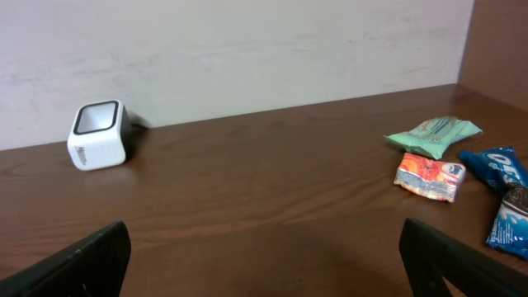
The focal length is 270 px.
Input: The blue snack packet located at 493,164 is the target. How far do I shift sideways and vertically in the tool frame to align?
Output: right by 29.3 centimetres, then down by 8.8 centimetres
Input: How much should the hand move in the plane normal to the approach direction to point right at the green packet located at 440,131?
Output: right by 27.1 centimetres, then down by 7.5 centimetres
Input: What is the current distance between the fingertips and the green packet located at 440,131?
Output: 41.8 centimetres
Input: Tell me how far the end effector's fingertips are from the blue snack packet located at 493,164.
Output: 38.2 centimetres
